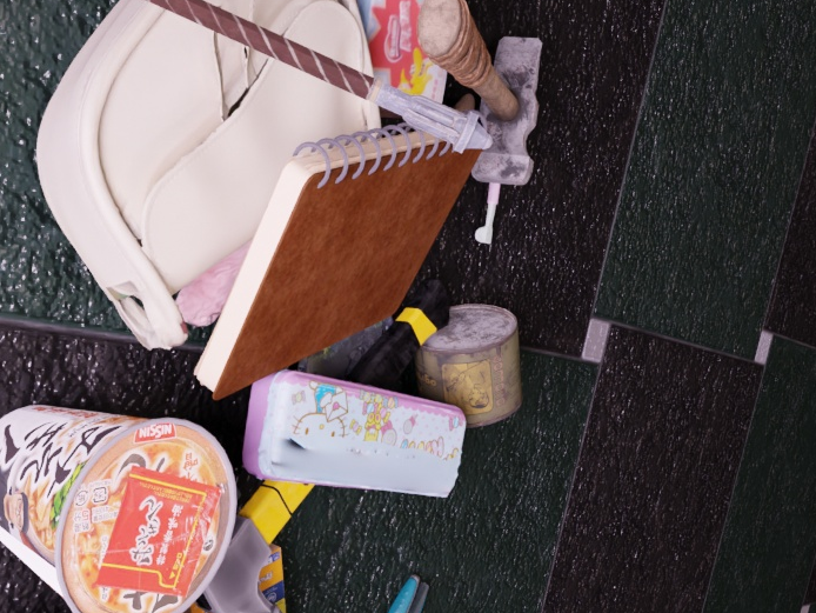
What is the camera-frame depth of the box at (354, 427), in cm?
77.6
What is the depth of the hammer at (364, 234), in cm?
80.5
